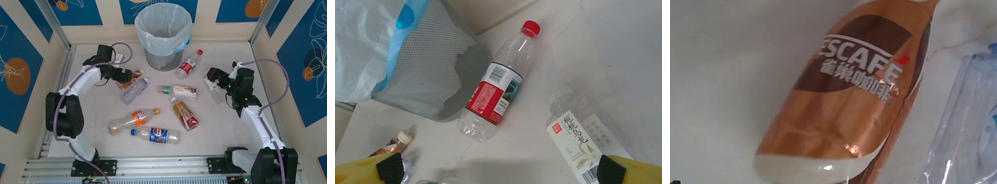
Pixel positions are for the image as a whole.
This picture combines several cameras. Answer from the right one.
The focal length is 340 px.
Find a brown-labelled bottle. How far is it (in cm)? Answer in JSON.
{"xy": [857, 107], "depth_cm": 14.6}
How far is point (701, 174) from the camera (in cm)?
19.6
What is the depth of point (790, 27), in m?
0.21
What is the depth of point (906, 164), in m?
0.20
